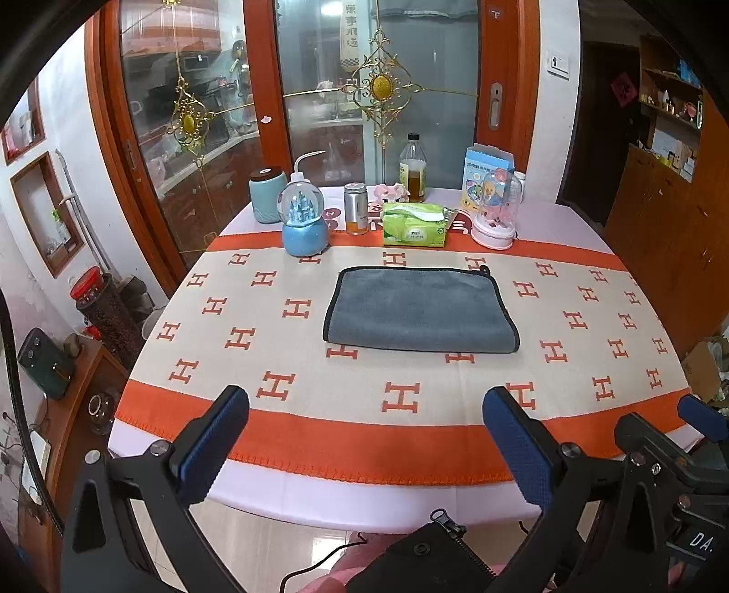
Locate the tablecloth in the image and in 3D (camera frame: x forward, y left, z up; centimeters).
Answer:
(570, 374), at (35.4, -33.5, -10.6)

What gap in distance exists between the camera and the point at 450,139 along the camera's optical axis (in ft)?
2.498

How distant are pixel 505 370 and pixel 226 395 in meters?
0.388

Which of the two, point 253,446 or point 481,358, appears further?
point 481,358

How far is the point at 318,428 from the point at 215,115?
1036 millimetres

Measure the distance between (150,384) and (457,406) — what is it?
49.5 centimetres

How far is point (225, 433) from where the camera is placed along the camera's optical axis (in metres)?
0.091

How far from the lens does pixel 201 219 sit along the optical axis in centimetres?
106.4

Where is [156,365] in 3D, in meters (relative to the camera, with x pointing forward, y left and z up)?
(0.397, 0.371, -0.102)

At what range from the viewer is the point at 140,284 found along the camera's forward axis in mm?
1227

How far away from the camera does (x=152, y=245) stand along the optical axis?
1076mm

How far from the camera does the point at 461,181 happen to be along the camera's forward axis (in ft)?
2.838

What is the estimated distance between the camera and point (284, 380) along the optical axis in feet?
1.257

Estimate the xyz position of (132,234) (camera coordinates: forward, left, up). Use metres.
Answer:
(0.998, 1.136, 0.366)

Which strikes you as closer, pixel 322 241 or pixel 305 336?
pixel 305 336

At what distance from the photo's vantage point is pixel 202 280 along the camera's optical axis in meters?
0.553

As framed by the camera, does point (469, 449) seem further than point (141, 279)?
No

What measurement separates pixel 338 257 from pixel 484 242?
332 millimetres
